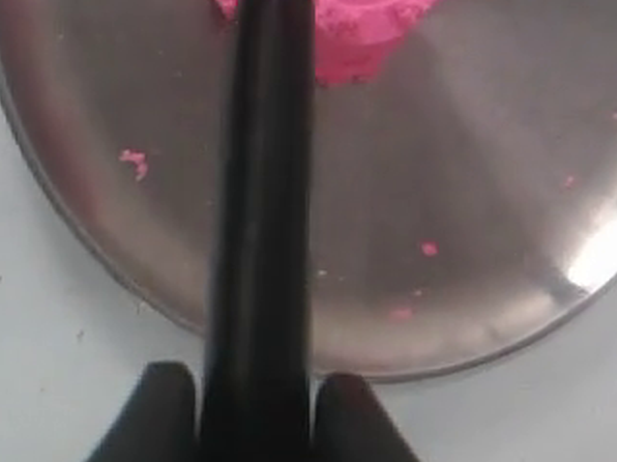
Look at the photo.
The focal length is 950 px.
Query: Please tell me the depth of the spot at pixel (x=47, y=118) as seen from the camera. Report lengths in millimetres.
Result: About 273 millimetres from the camera.
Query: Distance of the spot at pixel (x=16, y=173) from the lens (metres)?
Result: Estimated at 0.280 metres.
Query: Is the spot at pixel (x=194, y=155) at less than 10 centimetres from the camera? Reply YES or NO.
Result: NO
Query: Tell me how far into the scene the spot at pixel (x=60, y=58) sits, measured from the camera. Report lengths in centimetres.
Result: Somewhere near 27.5 centimetres.
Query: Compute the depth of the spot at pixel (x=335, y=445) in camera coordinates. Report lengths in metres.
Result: The camera is 0.097 metres from the spot at pixel (x=335, y=445).
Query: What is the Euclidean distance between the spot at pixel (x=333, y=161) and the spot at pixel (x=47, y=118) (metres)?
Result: That's roughly 0.089 metres.
